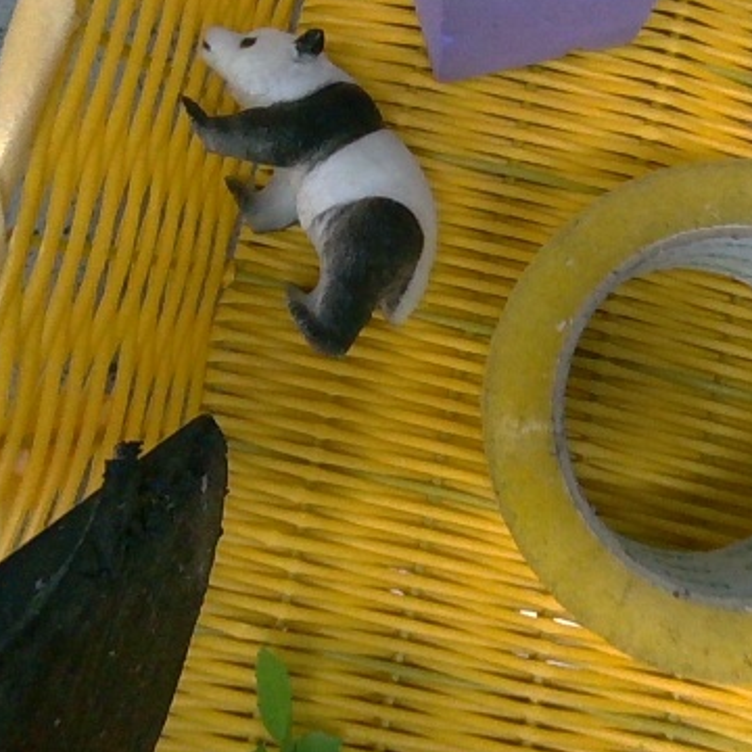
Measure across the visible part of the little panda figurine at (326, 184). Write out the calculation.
Actual span ~ 7.9 cm
Endpoints: (246, 34), (399, 322)
Span in the image = sqrt((399 - 246)**2 + (322 - 34)**2) = 326 px
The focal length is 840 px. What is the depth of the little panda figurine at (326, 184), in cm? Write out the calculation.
Depth = focal length * actual span / span in the image = 840 * 7.9 / 326 = 20.4 cm
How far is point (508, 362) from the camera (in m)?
0.172
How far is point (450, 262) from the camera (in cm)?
22.4
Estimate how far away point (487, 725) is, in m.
0.208
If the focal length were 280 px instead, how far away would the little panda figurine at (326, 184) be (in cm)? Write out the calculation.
Depth = focal length * actual span / span in the image = 280 * 7.9 / 326 = 6.8 cm
